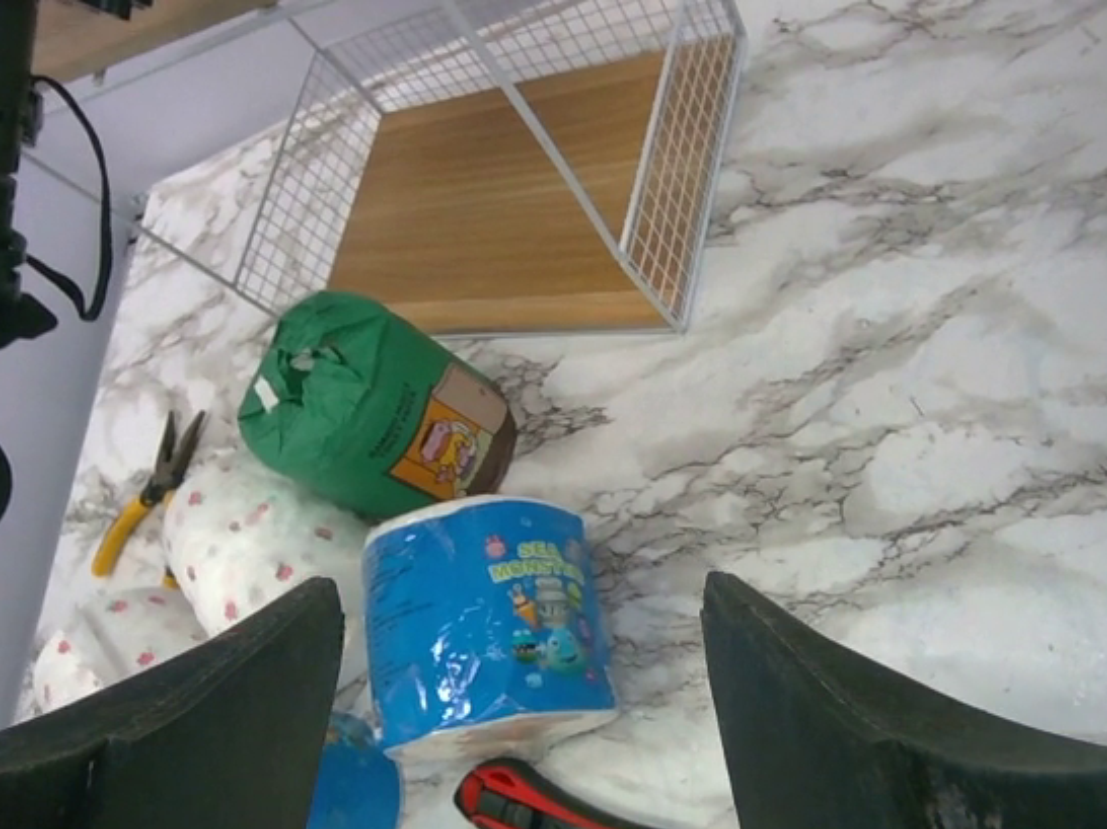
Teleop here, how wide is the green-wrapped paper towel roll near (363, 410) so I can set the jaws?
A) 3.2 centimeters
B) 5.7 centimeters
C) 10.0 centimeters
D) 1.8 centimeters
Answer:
C
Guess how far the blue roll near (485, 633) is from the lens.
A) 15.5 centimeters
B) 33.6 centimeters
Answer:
B
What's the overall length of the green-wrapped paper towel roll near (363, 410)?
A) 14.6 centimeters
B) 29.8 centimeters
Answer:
A
